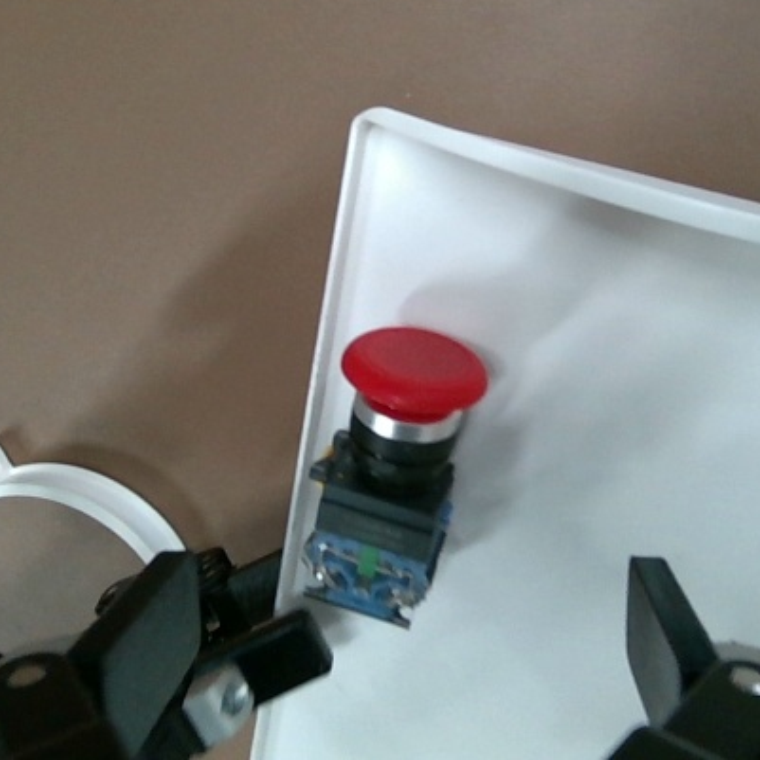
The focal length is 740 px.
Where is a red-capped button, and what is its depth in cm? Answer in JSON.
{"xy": [414, 372], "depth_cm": 20.0}
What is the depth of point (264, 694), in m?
0.263
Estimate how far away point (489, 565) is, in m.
0.249
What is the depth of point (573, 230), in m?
0.197
